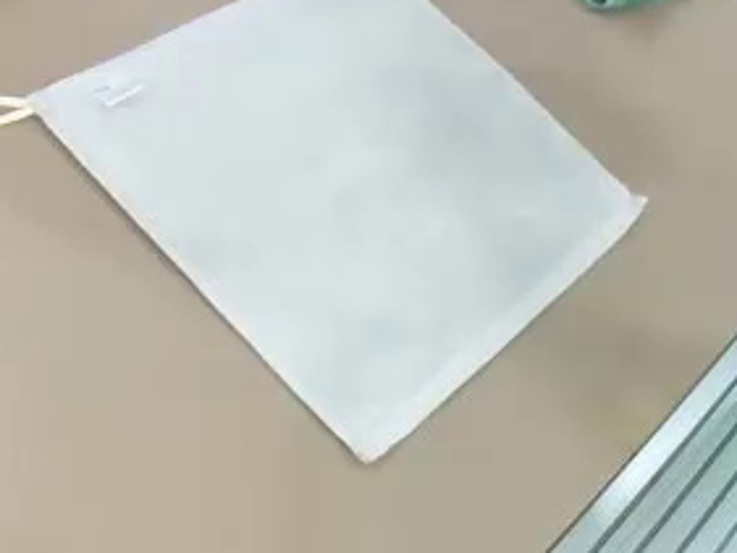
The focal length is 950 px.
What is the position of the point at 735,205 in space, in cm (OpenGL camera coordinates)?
(32.7, 7.0, -81.3)

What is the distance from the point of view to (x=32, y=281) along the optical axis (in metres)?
0.552

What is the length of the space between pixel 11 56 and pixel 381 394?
35.1cm

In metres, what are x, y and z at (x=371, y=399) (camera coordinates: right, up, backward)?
(0.001, -0.076, -0.587)

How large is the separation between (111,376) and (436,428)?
7.99 inches

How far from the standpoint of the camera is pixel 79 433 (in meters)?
0.514

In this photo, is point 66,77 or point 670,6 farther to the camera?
point 670,6

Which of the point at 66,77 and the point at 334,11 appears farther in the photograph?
the point at 334,11

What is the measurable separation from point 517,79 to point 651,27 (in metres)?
0.217

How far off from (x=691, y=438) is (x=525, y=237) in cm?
28.5

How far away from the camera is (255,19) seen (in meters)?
0.725

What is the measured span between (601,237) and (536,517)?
0.816ft

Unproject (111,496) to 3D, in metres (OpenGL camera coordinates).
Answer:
(-0.143, -0.118, -0.501)

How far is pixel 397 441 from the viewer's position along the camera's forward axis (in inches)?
22.69

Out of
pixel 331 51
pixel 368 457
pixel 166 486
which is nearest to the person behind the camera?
pixel 166 486

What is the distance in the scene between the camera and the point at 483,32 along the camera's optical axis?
81.2 centimetres

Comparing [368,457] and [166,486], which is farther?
[368,457]

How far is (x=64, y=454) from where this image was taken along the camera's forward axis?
0.504 metres

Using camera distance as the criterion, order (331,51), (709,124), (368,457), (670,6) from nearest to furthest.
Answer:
(368,457) < (331,51) < (709,124) < (670,6)

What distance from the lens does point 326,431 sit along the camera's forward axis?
565mm

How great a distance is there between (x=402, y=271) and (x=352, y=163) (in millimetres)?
91

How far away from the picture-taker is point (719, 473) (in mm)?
822

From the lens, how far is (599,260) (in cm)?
71.3
